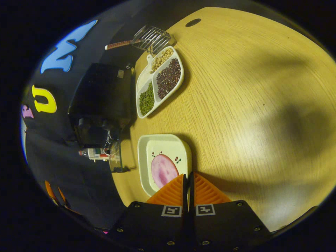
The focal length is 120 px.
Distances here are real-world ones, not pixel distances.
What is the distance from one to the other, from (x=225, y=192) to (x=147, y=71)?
0.311 metres

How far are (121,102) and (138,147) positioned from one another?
0.503 feet

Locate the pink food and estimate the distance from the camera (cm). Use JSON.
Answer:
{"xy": [163, 170], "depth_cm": 18.2}

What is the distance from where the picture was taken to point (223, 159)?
0.106 metres

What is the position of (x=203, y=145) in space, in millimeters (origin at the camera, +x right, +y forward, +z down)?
(43, 129, 28)

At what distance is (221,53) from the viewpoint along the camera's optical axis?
11.0 centimetres

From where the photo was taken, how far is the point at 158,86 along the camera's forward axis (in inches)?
7.88

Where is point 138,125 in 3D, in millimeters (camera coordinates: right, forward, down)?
(-78, 291, -3)

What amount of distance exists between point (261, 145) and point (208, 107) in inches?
3.12

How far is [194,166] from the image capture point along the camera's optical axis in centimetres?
13.8

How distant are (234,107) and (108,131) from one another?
34.0cm

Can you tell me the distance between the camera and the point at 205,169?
0.405ft

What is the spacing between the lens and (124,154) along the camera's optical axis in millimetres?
394

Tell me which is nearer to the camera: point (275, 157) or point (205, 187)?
point (275, 157)

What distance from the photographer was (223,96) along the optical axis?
11.1 centimetres

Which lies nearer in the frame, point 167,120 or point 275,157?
point 275,157

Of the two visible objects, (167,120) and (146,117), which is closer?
(167,120)

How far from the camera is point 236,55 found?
0.093 m
